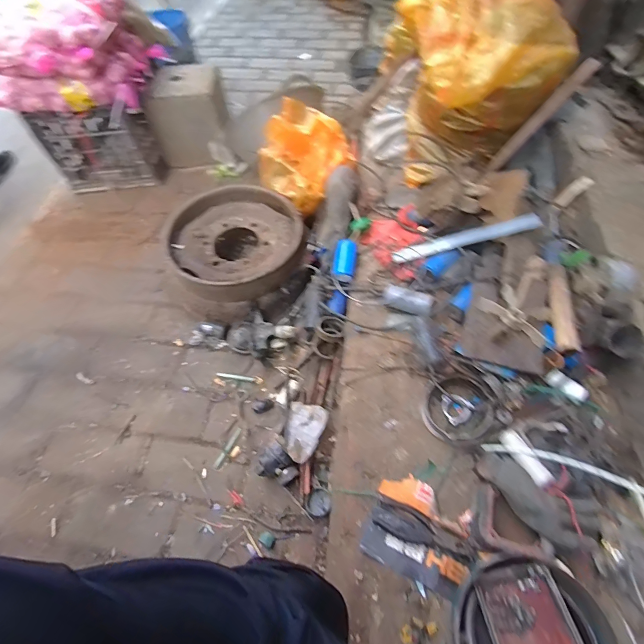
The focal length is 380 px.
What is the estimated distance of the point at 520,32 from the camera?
752 mm

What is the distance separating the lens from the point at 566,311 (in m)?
0.758

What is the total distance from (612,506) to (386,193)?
2.934 feet

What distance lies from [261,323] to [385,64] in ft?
3.337

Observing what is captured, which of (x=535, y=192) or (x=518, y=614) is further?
(x=535, y=192)

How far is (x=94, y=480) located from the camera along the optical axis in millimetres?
888

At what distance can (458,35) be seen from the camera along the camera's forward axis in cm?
79.6

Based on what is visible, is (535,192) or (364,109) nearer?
(535,192)

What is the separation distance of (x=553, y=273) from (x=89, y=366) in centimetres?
121.0

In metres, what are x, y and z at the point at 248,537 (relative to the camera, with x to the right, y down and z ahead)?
(-0.154, 0.449, 0.787)

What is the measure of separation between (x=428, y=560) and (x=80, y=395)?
3.055ft

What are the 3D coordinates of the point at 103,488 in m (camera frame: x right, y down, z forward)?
(-0.507, 0.388, 0.877)

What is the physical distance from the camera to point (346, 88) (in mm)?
1931

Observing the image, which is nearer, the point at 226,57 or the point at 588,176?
the point at 588,176

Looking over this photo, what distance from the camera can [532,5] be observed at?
2.486 ft

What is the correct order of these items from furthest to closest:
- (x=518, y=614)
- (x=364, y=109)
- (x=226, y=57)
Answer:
1. (x=226, y=57)
2. (x=364, y=109)
3. (x=518, y=614)

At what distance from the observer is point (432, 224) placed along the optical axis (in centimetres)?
93.9

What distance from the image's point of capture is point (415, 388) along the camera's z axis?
0.777 m

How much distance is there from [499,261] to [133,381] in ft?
3.249

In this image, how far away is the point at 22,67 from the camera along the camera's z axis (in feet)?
3.643

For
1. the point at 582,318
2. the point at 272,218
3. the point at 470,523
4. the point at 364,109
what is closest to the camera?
the point at 470,523

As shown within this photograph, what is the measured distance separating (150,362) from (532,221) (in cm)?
103.4

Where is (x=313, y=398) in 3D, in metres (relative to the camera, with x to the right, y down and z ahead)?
(-0.022, 0.192, 0.949)
